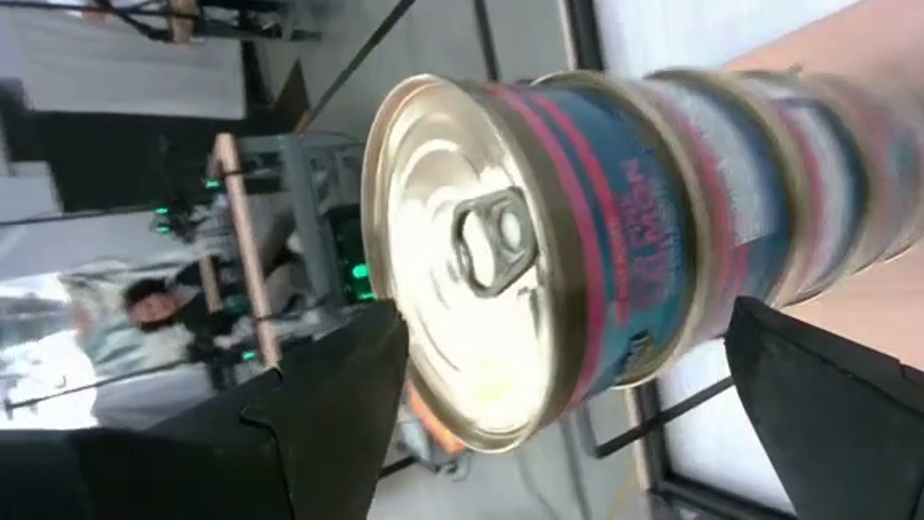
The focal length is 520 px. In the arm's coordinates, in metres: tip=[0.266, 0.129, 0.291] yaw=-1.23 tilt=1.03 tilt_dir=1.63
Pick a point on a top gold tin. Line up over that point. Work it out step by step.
Top gold tin: pixel (514, 247)
Where the gripper would land: (566, 326)
Error right in the image ≈ 0.004 m
Error up in the image ≈ 0.019 m
Image right, in the arm's axes = (cos(yaw), sin(yaw)) = (cos(-1.23), sin(-1.23)) = (0.334, -0.942)
Image up, in the arm's axes = (-sin(yaw), cos(yaw)) = (0.942, 0.334)
Move = error right × image right + error up × image up = 0.004 × (0.334, -0.942) + 0.019 × (0.942, 0.334) = (0.019, 0.003) m
New position = tip + move = (0.266, 0.129) + (0.019, 0.003) = (0.285, 0.132) m
Length of the move = √(0.019² + 0.003²) = 0.019 m
Lined up already (within 0.02 m)? 0.019 < 0.02, so yes
